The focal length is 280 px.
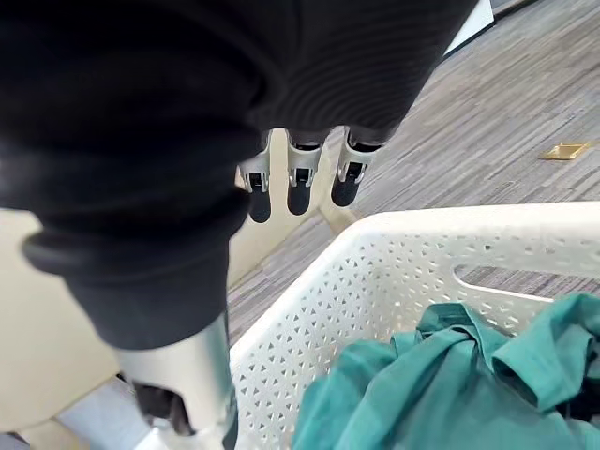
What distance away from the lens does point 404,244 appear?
225mm

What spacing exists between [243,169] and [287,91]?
0.070 metres

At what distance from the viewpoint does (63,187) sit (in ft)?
0.144

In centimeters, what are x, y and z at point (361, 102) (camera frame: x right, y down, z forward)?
(1.8, -3.4, 7.1)

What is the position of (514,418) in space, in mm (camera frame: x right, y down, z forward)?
(121, 99, 150)

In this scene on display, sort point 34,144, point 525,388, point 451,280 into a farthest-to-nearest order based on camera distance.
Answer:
point 451,280, point 525,388, point 34,144

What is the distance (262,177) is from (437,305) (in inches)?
6.62

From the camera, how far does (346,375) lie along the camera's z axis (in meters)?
0.227

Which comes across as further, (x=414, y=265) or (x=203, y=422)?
(x=414, y=265)

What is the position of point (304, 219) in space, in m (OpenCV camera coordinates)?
(0.014, -0.018, 0.306)

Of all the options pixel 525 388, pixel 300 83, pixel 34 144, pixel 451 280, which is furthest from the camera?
pixel 451 280

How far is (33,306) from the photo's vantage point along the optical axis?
0.851 feet

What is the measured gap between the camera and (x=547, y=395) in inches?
5.57

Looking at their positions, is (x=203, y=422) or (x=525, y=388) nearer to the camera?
(x=203, y=422)

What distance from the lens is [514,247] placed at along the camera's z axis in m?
0.165

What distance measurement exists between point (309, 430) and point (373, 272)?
136 millimetres

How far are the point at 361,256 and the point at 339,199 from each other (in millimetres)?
91

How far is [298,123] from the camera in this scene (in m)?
0.073

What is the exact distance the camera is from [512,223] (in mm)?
163

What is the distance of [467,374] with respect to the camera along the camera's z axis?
0.177 metres

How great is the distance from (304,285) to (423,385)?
0.382ft

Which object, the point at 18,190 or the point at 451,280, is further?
the point at 451,280

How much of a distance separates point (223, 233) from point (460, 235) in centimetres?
18.3
